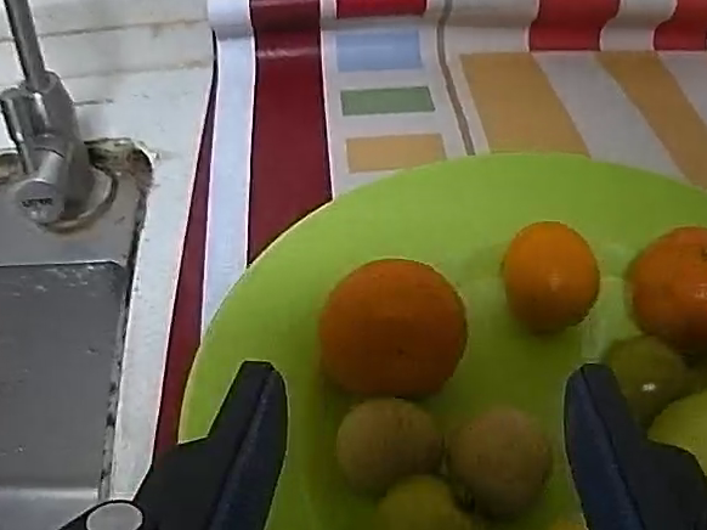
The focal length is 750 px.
Turn this picture upside down. Is the smaller orange located at <549, 276> then on the right or left of the large orange located at <391, 326>? Return JSON.
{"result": "left"}
In a horizontally flipped copy of this image, which side of the large orange located at <391, 326> would the smaller orange located at <549, 276> be on, right or left? Return JSON.
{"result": "left"}
